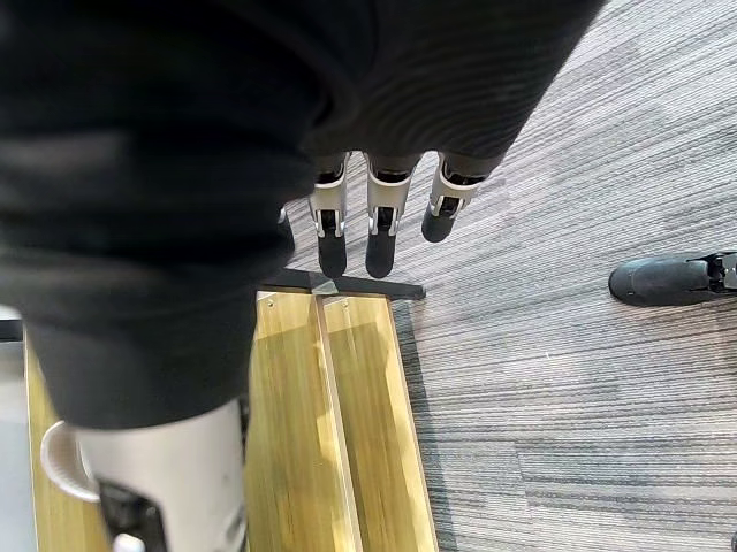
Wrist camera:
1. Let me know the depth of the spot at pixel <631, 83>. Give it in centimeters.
Maybe 48.7 centimeters.
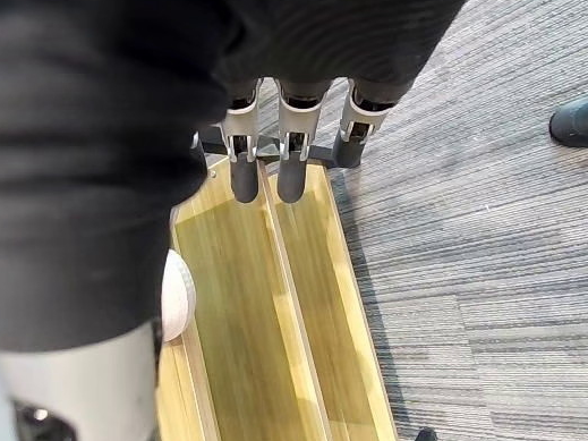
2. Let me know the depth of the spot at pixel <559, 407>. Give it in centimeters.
Maybe 52.8 centimeters.
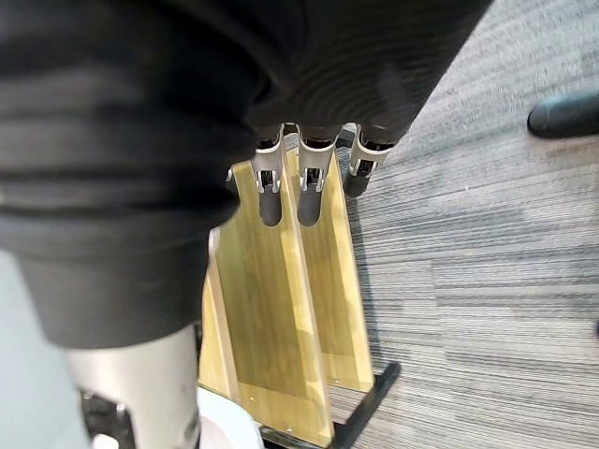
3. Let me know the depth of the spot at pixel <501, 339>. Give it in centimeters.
Maybe 52.6 centimeters.
